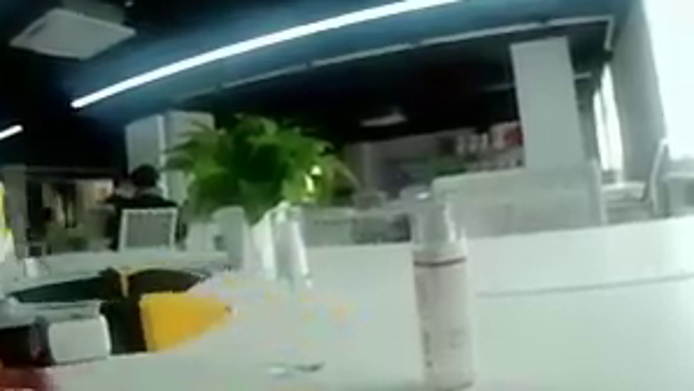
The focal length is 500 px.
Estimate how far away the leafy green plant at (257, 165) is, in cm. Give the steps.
True span ≈ 18.7 cm
Edges: (244, 118), (270, 210)
Span in pixels = √((270 - 244)² + (210 - 118)²) = 96 px
Depth = focal length × true span / span in pixels = 500 × 18.7 / 96 = 97.4 cm
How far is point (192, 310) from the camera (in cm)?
23.2
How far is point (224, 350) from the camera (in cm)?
40.2
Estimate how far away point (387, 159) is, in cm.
489.1
